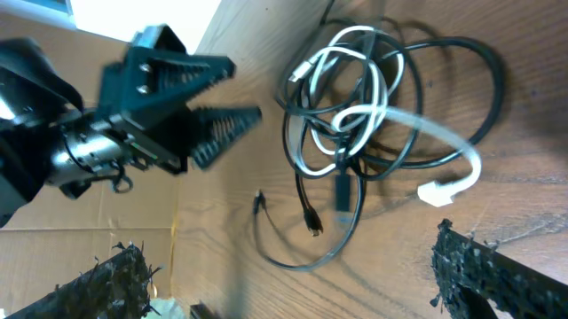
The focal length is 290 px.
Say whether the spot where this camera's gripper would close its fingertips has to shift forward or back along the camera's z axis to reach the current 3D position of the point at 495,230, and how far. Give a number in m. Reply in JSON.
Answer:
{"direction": "forward", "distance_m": 0.053}

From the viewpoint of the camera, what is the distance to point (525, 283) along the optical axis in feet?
0.20

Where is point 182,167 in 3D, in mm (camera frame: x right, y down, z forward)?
(-94, 8, 273)

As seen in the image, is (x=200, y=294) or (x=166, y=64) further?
(x=200, y=294)

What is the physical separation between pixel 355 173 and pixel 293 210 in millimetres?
112

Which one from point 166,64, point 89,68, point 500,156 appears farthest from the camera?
point 89,68

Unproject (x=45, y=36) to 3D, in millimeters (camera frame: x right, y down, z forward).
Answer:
(-677, -349, 819)

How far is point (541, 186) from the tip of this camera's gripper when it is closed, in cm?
13.0

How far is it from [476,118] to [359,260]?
13.2cm

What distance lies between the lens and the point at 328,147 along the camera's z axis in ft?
0.90

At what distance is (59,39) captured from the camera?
0.83 meters

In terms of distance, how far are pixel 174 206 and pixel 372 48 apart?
0.87 meters

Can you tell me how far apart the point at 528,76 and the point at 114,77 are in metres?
0.26

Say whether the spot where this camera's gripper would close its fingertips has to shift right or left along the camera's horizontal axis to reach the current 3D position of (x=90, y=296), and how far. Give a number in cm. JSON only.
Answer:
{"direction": "left", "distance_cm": 4.7}

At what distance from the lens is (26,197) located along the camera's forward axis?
226mm

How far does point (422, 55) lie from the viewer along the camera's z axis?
0.648 ft

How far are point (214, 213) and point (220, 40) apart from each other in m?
0.41

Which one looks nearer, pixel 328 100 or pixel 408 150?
pixel 408 150

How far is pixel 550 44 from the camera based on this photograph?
136 mm

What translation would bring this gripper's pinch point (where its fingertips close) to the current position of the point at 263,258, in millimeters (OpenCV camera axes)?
(-23, 95, 279)

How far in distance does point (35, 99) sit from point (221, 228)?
1.182 feet

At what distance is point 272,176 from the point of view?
0.37 metres

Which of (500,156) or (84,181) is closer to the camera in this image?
(500,156)

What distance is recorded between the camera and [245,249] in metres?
0.42

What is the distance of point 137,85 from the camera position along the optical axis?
7.63 inches

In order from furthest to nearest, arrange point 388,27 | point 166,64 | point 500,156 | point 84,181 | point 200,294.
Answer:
point 200,294, point 84,181, point 388,27, point 166,64, point 500,156

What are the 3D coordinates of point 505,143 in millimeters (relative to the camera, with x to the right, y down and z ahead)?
(117, -8, 148)
